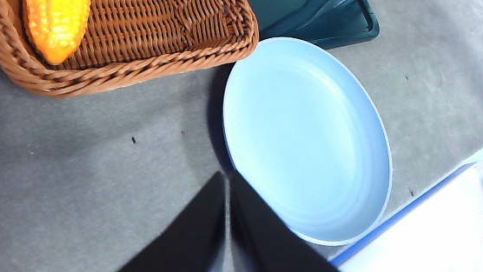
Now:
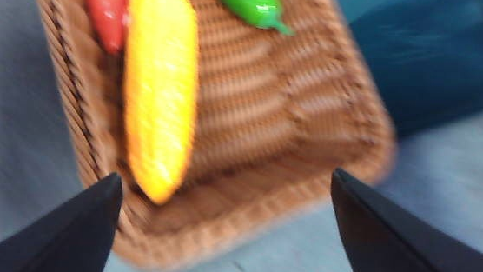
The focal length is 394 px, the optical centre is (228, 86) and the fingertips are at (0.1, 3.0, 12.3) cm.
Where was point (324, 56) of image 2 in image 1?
out of view
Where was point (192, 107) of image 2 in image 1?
out of view
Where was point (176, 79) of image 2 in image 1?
out of view
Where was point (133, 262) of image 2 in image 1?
[33, 88]
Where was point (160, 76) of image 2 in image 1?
out of view
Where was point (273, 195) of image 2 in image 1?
[163, 59]
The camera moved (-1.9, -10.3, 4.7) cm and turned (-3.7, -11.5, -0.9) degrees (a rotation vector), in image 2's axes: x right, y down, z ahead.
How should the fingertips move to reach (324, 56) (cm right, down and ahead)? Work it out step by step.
In image 1: out of view, so can't triangulate
Estimated depth ≈ 29.5 cm
Right of the camera = (x - centre x) * depth / focal length = (324 - 228) * 29.5 / 394 = 7.2 cm
Down from the camera = (y - centre y) * depth / focal length = (56 - 86) * 29.5 / 394 = -2.2 cm
Offset = (right, down, depth) - fingertips = (7.2, -2.2, 29.5) - (0.1, 3.0, 12.3) = (7.1, -5.2, 17.2) cm
If I closed now, would that point be between the fingertips? no
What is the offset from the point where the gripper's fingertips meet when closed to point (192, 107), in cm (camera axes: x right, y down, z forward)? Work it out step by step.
In image 1: out of view, so can't triangulate
Estimated depth ≈ 24.9 cm
Right of the camera = (x - centre x) * depth / focal length = (192 - 228) * 24.9 / 394 = -2.3 cm
Down from the camera = (y - centre y) * depth / focal length = (107 - 86) * 24.9 / 394 = 1.3 cm
Offset = (right, down, depth) - fingertips = (-2.3, 1.3, 24.9) - (0.1, 3.0, 12.3) = (-2.4, -1.7, 12.6) cm
If I closed now, would that point be between the fingertips? no
